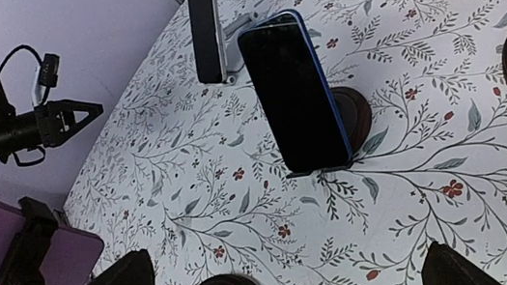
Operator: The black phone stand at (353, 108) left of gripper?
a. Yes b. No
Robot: b.
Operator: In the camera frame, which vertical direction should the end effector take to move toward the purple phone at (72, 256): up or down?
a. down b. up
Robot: a.
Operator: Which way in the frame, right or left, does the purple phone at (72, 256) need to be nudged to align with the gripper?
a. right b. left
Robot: a.
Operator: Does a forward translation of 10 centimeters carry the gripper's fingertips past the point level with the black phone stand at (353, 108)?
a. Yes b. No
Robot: b.
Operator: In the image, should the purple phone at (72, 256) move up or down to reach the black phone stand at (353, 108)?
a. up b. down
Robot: a.
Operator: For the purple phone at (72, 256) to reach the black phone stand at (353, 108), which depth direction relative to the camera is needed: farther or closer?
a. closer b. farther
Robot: b.
